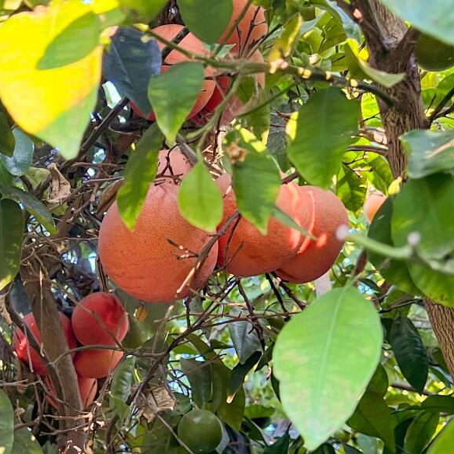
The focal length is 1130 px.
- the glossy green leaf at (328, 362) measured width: 53 mm
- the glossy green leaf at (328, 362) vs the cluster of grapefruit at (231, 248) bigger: the cluster of grapefruit
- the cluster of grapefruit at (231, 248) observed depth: 954 mm
